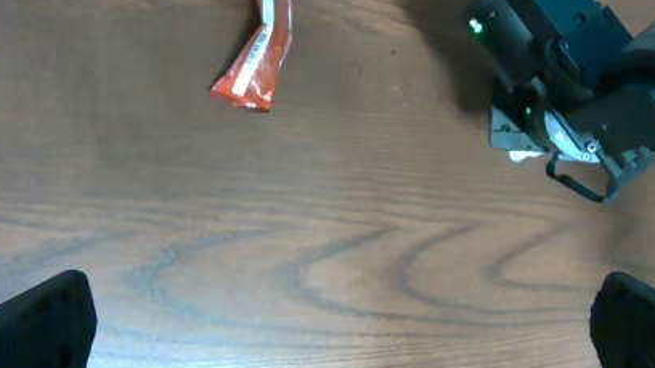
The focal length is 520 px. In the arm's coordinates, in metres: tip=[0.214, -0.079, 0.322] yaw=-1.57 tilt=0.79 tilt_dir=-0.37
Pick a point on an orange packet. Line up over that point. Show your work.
Orange packet: pixel (248, 85)
Going straight down, the gripper lands at: (189, 269)
Gap right in the picture ≈ 0.032 m
Gap up in the picture ≈ 0.146 m
Picture right, in the arm's axes = (cos(yaw), sin(yaw)) = (cos(-1.57), sin(-1.57)) = (0.001, -1.000)
Picture up, in the arm's axes = (-sin(yaw), cos(yaw)) = (1.000, 0.001)
Move = gap right × picture right + gap up × picture up = 0.032 × (0.001, -1.000) + 0.146 × (1.000, 0.001) = (0.146, -0.032) m
New position = tip + move = (0.214, -0.079) + (0.146, -0.032) = (0.360, -0.111) m
Length of the move = √(0.146² + (-0.032)²) = 0.149 m
Lined up before the move (within 0.02 m)? 0.149 ≥ 0.02, so no
